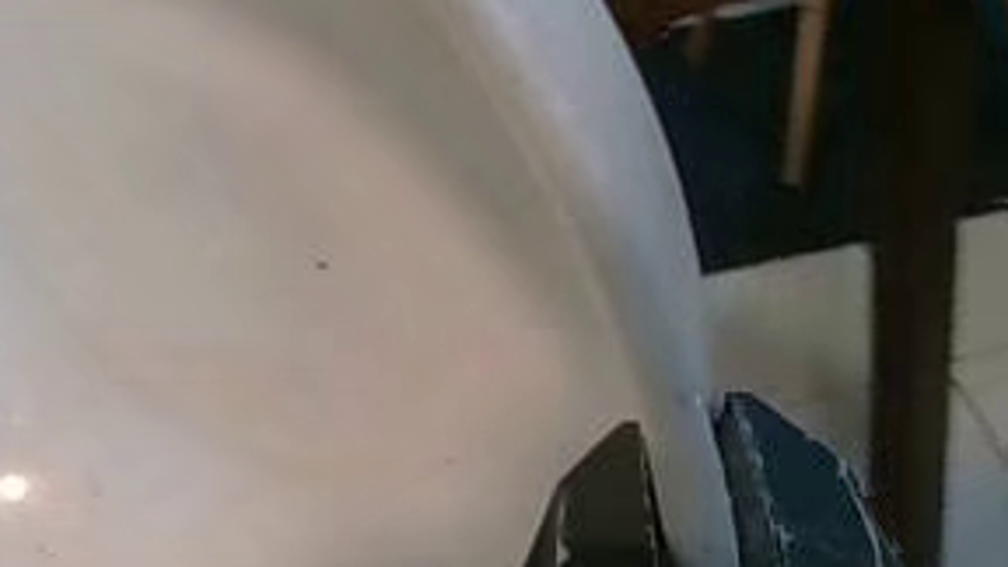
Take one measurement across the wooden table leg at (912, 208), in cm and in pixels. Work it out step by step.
True size ≈ 5.2 cm
Edge pixels: (872, 207), (959, 210)
Apparent size = √((959 − 872)² + (210 − 207)²) = 87 px
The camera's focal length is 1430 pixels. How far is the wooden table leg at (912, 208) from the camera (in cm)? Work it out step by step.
Depth = focal length × true size / apparent size = 1430 × 5.2 / 87 = 85.5 cm
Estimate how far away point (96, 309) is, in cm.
15.4
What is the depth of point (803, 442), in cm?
9.0
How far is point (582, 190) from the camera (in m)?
0.07
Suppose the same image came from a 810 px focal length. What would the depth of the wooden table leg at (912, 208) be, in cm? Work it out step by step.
Depth = focal length × true size / apparent size = 810 × 5.2 / 87 = 48.4 cm
